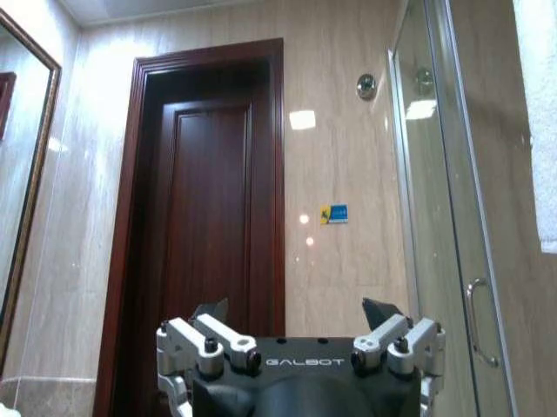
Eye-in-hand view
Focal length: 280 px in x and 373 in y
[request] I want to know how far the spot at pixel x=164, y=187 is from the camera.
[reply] It's 144.7 centimetres away.
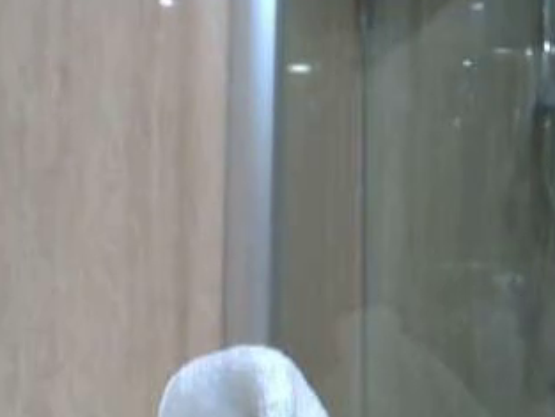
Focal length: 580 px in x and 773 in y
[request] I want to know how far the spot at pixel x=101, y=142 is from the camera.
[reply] It's 29.1 centimetres away.
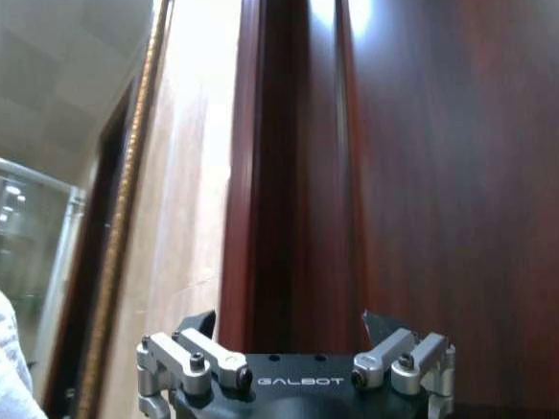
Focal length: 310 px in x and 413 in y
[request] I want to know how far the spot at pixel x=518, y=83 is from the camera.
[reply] It's 41.4 centimetres away.
